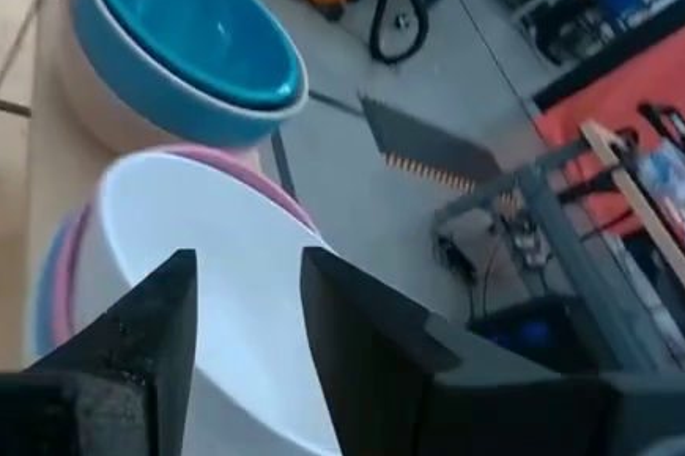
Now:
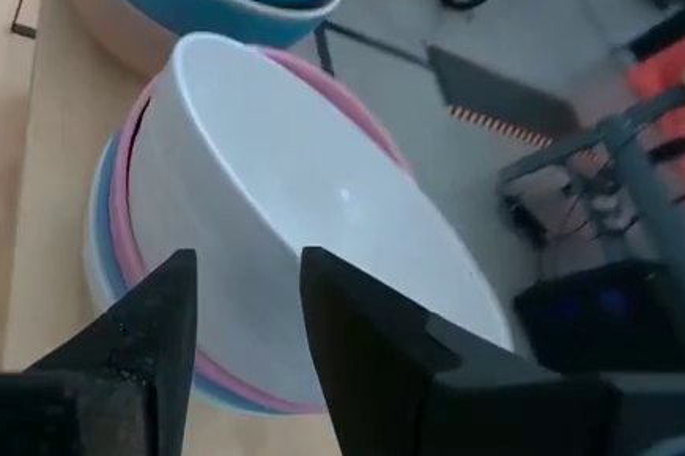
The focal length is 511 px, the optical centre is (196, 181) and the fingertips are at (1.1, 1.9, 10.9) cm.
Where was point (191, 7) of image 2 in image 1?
[172, 104]
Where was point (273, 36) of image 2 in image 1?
[248, 133]
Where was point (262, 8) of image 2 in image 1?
[236, 109]
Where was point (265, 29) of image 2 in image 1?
[237, 124]
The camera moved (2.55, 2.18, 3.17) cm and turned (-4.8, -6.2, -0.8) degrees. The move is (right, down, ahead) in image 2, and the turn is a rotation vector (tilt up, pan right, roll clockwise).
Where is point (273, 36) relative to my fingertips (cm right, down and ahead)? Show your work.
In image 1: (248, 133)
Lens distortion: small
Corrected for the turn = (248, 133) rotated by (4.8, 6.2, 0.8) degrees = (307, 89)
Shift in y = 89 - 36 = 53 px
Pixels from centre = 89 - 181 = -92 px
Depth = (focal length * move down - pixels from centre * move ahead) / shift = (511 * 2.18 - (-92) * 3.17) / 53 = (1113.98 - (-291.64)) / 53 = 1405.62 / 53 = 26.5 cm
Right of the camera = (x - centre x) * depth / focal length = (273 - 196) * 26.5 / 511 = 4.0 cm
Down from the camera = (y - centre y) * depth / focal length = (36 - 181) * 26.5 / 511 = -7.5 cm
From the fingertips = (right, down, depth) - fingertips = (4.0, -7.5, 26.5) - (1.1, 1.9, 10.9) = (2.9, -9.4, 15.6) cm
Would the fingertips close on that exact spot? no
